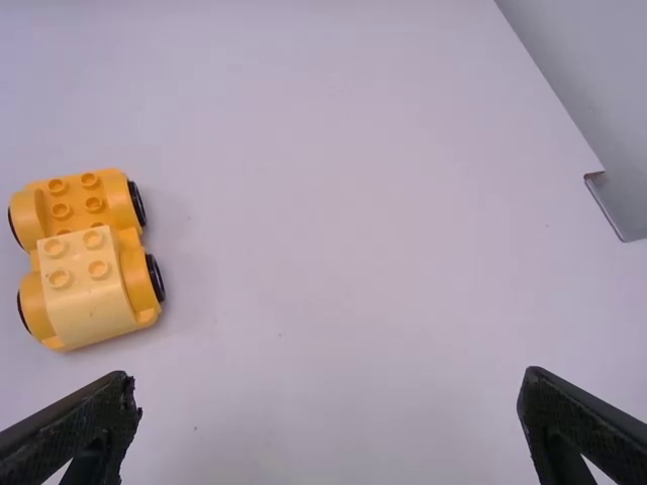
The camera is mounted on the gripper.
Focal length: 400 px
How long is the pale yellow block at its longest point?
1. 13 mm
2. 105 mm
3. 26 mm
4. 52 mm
4. 52 mm
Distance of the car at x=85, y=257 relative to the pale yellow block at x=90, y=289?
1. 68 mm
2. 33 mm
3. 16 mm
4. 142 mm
3. 16 mm
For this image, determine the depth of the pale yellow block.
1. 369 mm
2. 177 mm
2. 177 mm
